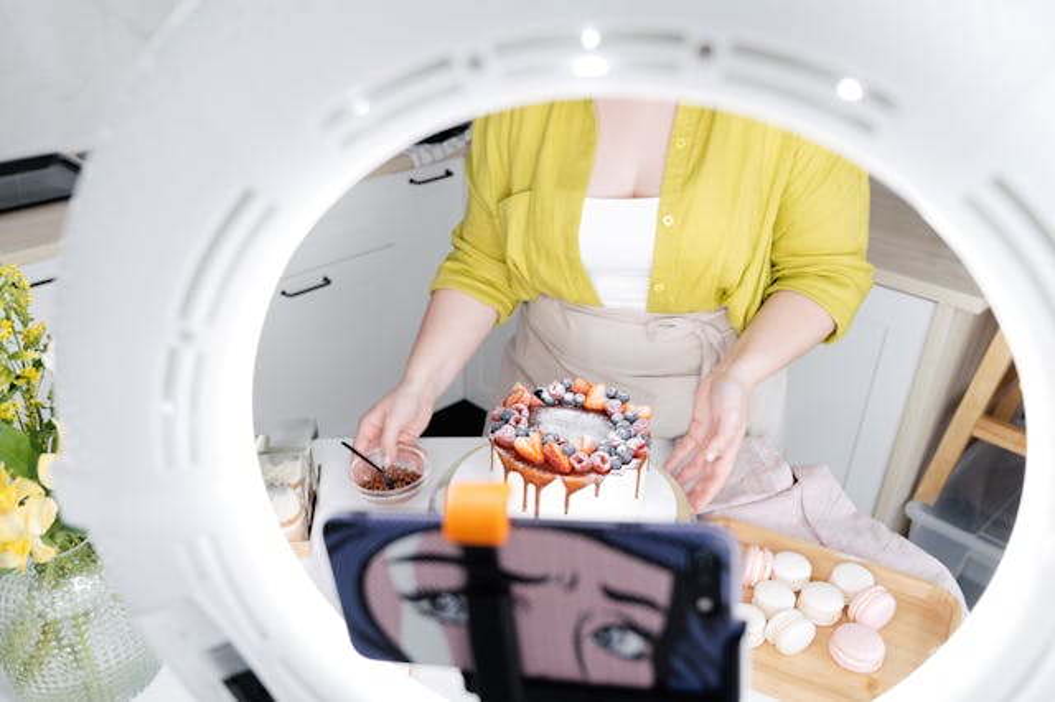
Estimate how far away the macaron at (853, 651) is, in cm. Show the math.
Edge pixels: (828, 648), (887, 648)
Actual span: about 5.6 cm
Span in the image = 887 - 828 = 59 px
Focal length: about 920 px
Depth = focal length * actual span / span in the image = 920 * 5.6 / 59 = 87.3 cm
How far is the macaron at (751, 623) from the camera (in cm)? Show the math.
Edge pixels: (743, 602), (756, 647)
Actual span: about 4.5 cm
Span in the image = sqrt((756 - 743)^2 + (647 - 602)^2) = 47 px
Depth = focal length * actual span / span in the image = 920 * 4.5 / 47 = 88.1 cm
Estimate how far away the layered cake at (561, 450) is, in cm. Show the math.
Edge pixels: (488, 438), (650, 438)
Actual span: about 18.5 cm
Span in the image = 650 - 488 = 162 px
Depth = focal length * actual span / span in the image = 920 * 18.5 / 162 = 105.1 cm
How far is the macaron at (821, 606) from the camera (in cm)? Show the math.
Edge pixels: (796, 603), (845, 603)
Actual span: about 4.9 cm
Span in the image = 845 - 796 = 49 px
Depth = focal length * actual span / span in the image = 920 * 4.9 / 49 = 92.0 cm
